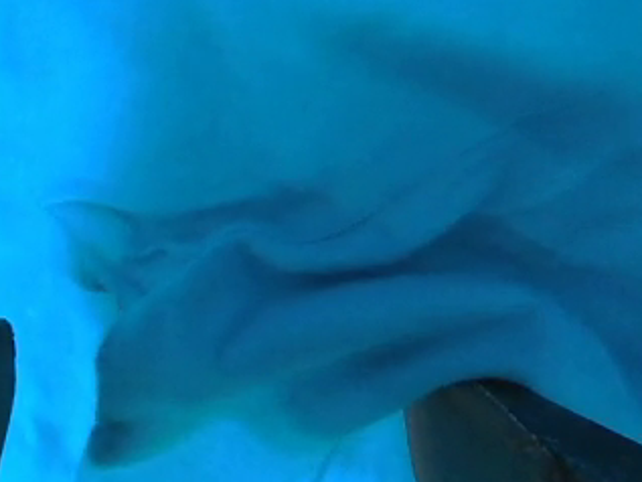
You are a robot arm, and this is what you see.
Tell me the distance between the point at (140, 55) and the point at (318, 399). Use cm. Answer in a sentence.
The real-world distance between the point at (140, 55) and the point at (318, 399) is approximately 6.8 centimetres.
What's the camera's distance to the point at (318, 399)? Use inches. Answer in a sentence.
The camera sees the point at (318, 399) at a depth of 5.7 inches.
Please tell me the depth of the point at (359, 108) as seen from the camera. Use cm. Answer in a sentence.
The distance between the lens and the point at (359, 108) is 12.5 centimetres.
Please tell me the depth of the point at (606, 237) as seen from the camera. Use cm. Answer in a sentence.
The distance from the camera to the point at (606, 237) is 13.0 centimetres.
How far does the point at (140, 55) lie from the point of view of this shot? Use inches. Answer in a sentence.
The distance between the lens and the point at (140, 55) is 5.1 inches.
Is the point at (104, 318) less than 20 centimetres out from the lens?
yes
